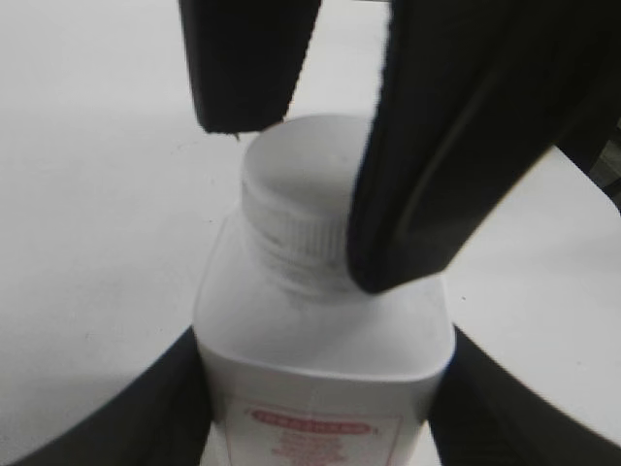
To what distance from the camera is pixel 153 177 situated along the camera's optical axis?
27.7 cm

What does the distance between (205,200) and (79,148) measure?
88mm

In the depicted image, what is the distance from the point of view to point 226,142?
12.09 inches

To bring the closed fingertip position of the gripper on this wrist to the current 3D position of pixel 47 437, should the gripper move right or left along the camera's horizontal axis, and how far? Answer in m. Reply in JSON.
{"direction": "left", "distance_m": 0.098}

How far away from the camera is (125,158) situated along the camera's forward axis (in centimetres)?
28.5

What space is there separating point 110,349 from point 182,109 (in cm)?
18.2

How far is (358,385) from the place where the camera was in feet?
0.29

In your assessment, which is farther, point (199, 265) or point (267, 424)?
point (199, 265)

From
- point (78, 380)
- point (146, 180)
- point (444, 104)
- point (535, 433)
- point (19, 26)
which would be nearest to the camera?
point (444, 104)

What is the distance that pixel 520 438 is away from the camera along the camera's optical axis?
7.2cm

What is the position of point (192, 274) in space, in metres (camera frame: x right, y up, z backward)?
(-0.057, -0.028, -0.231)

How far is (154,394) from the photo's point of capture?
85 millimetres

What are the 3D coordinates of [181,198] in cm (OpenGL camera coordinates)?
(-7.2, 1.0, -26.6)

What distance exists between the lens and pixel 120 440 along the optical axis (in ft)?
0.24

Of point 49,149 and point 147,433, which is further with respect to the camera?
point 49,149

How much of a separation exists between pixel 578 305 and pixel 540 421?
19.7 centimetres

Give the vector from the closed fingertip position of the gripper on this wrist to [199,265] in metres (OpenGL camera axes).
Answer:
(-0.057, 0.012, -0.115)

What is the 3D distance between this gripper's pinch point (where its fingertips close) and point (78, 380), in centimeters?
12.0

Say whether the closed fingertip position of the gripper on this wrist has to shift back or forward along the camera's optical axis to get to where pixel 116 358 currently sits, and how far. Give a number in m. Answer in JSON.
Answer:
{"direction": "forward", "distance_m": 0.077}

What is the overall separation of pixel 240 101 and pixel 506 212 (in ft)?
0.73

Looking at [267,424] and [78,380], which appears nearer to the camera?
[267,424]

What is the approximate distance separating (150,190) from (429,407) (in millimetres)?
208

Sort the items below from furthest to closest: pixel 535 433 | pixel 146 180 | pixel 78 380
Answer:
1. pixel 146 180
2. pixel 78 380
3. pixel 535 433

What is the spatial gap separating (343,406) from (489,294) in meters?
0.17

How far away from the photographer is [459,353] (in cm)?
10.0

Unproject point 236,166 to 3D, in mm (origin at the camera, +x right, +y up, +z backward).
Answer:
(-45, 31, -292)

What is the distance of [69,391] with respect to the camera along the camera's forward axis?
0.609 feet
